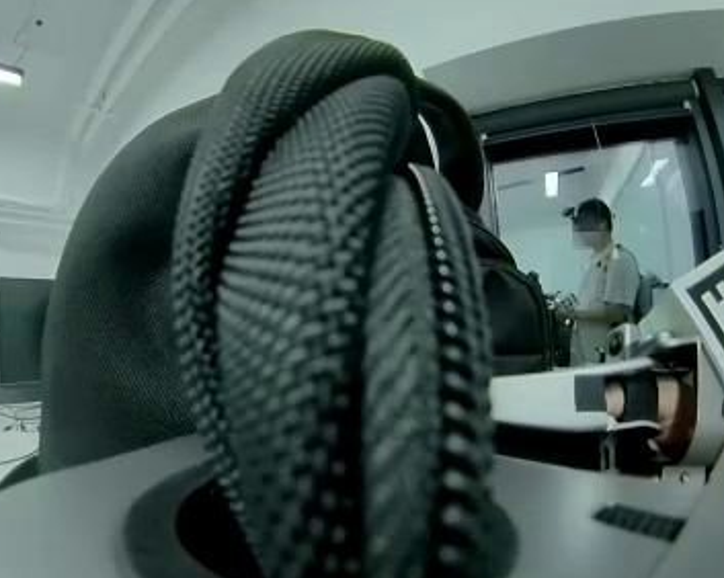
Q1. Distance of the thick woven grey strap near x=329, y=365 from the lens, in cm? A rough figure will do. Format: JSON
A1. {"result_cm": 6}

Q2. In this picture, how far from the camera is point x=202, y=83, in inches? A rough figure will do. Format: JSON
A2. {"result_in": 55}

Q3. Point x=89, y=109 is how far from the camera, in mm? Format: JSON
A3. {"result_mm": 1761}

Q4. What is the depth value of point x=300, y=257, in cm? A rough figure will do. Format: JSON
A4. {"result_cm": 6}

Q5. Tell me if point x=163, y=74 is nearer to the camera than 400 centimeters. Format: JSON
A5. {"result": true}

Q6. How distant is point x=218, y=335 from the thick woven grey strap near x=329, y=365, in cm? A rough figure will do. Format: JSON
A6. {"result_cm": 3}

